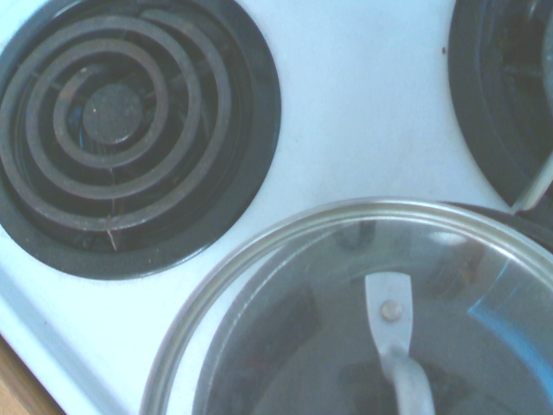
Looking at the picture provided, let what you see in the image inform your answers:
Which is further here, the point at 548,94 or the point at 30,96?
the point at 30,96

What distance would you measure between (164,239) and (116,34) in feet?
0.40

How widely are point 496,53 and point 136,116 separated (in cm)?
19.3

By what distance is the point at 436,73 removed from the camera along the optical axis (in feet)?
0.95

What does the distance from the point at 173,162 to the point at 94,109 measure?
58mm

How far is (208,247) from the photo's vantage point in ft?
0.96

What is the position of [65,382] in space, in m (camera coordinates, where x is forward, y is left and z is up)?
(0.292, 0.112, -0.093)

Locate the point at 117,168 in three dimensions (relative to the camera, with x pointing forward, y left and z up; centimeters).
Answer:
(29.9, 8.7, 2.2)

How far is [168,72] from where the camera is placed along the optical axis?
307 millimetres

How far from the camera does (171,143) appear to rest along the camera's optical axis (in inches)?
11.83

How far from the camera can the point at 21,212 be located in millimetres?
308

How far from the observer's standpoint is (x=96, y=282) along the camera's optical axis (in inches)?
11.77

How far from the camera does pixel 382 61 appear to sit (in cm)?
29.4

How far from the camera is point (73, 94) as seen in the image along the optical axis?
0.31 m

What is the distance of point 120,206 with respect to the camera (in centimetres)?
29.6

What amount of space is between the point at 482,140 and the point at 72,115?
0.732 feet

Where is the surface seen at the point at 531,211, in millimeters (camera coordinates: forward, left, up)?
(254, -118, -2)

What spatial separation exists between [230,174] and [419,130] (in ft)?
0.34

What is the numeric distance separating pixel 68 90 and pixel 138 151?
0.06 metres
